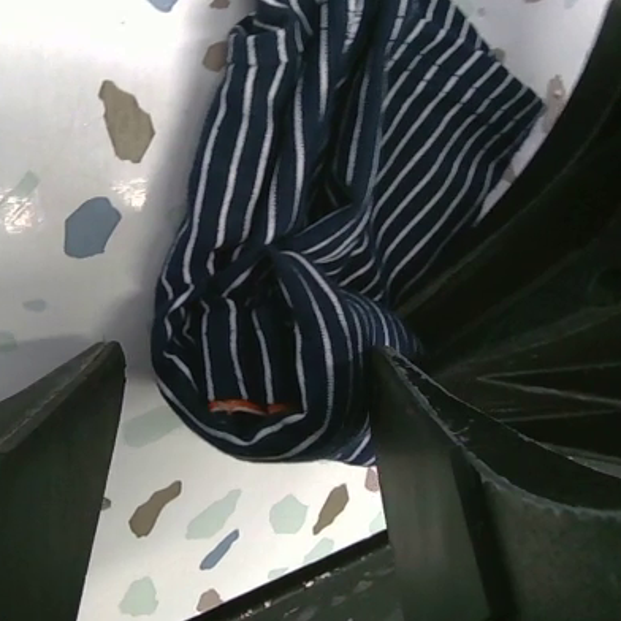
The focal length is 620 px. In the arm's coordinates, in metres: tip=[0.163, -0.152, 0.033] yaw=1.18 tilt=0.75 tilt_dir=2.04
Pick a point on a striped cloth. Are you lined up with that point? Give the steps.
Striped cloth: pixel (365, 124)
Spot straight below the gripper: (236, 351)
Gap right in the image: about 0.040 m
Gap up in the image: about 0.053 m
Image right, in the arm's axes = (cos(yaw), sin(yaw)) = (cos(1.18), sin(1.18)) = (0.381, 0.925)
Image up, in the arm's axes = (-sin(yaw), cos(yaw)) = (-0.925, 0.381)
Move = gap right * image right + gap up * image up = 0.040 * (0.381, 0.925) + 0.053 * (-0.925, 0.381) = (-0.034, 0.057) m
Target = tip + move = (0.163, -0.152) + (-0.034, 0.057) = (0.129, -0.095) m
Distance to move = sqrt((-0.034)^2 + 0.057^2) = 0.066 m
Lined up (within 0.02 m)? 0.066 >= 0.02, so no
